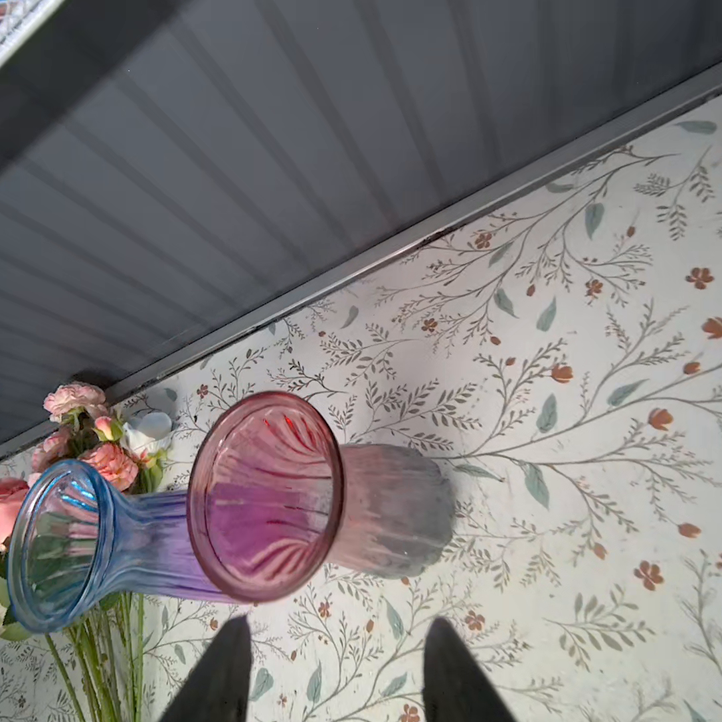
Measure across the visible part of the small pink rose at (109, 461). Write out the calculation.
True span ≈ 5.7 cm
Edge pixels: (94, 448), (134, 481)
Span in the image = √((134 - 94)² + (481 - 448)²) = 52 px
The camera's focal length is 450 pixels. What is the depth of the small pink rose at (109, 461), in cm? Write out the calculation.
Depth = focal length · true span / span in the image = 450 · 5.7 / 52 = 49.3 cm
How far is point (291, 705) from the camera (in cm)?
41.1
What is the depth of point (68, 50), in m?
0.301
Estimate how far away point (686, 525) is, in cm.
31.0
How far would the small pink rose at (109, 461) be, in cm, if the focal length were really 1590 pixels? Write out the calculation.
Depth = focal length · true span / span in the image = 1590 · 5.7 / 52 = 174.3 cm
